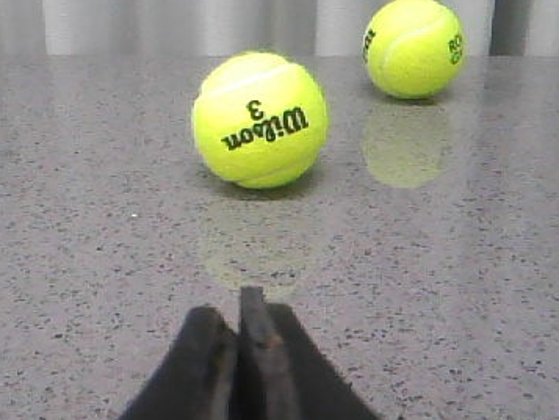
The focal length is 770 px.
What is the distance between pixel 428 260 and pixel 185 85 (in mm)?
295

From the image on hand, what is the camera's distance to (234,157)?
36.1cm

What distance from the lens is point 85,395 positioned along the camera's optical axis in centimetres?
24.0

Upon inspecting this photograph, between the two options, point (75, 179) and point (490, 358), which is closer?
point (490, 358)

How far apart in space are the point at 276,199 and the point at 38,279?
12.5 cm

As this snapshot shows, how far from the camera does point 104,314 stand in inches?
11.10

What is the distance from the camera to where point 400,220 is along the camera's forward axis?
1.185ft

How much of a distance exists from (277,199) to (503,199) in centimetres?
10.9

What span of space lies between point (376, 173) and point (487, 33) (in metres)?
0.285

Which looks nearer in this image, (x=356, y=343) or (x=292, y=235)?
(x=356, y=343)

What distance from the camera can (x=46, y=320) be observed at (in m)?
0.277

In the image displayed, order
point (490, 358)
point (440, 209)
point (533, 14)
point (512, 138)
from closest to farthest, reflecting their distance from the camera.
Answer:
point (490, 358), point (440, 209), point (512, 138), point (533, 14)

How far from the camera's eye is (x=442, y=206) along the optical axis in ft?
1.236

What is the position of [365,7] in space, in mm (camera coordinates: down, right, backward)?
(-166, 70, -632)

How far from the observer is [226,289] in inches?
11.82

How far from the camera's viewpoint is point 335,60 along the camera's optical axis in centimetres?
63.9

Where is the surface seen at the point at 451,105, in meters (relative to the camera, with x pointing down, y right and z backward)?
(-0.070, 0.115, -0.524)

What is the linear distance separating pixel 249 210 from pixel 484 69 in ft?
1.051

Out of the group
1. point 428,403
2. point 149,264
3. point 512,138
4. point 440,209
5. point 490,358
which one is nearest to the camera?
point 428,403

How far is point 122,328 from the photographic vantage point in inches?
10.79

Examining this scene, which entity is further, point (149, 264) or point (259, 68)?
point (259, 68)

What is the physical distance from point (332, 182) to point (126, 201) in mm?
106

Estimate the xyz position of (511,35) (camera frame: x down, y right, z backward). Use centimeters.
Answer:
(-14.5, 19.1, -65.0)
